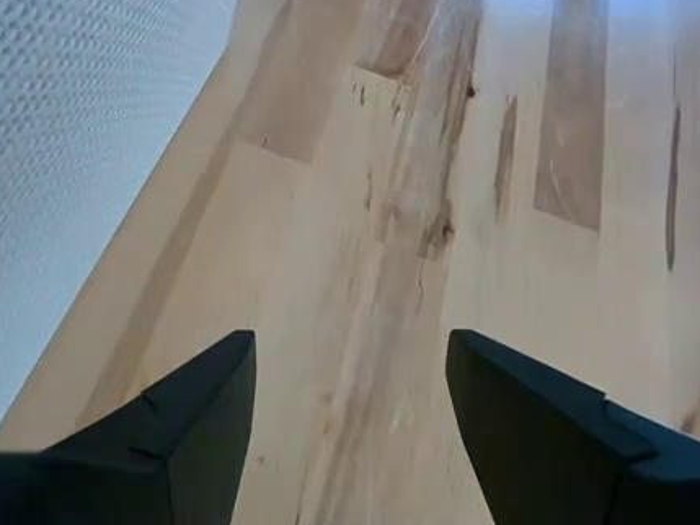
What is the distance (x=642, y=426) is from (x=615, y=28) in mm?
443

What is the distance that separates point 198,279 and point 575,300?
0.685ft

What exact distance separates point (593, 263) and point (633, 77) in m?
0.169

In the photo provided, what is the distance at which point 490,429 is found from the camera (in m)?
0.086

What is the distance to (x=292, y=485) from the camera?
23.1 cm

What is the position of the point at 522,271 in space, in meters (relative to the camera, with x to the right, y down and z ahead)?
(0.096, 0.005, 0.310)

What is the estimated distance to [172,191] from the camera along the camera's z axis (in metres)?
0.271

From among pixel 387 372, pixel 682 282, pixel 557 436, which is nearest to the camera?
pixel 557 436

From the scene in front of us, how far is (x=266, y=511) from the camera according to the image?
223mm

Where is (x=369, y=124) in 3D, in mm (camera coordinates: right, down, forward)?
(11, -84, 325)

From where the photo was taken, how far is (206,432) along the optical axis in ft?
0.228

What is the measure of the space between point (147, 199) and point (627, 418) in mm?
246

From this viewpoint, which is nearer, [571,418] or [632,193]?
[571,418]

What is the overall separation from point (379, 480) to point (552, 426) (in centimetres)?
19.0

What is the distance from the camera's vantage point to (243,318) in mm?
254

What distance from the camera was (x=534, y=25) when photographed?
40.3cm

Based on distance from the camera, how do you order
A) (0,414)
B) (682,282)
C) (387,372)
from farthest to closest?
1. (682,282)
2. (387,372)
3. (0,414)

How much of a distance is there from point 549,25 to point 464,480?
33.0 cm

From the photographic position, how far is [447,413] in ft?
0.867

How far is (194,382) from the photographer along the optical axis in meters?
0.076

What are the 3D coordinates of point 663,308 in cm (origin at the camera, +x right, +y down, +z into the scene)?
(17.9, 2.7, 32.6)

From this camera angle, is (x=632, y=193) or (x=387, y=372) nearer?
(x=387, y=372)

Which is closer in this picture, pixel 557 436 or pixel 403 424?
pixel 557 436
